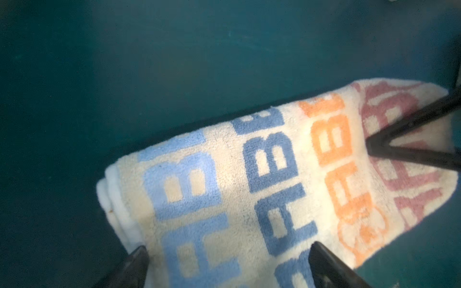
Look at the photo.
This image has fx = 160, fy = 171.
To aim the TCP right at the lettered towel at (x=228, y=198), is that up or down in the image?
Up.
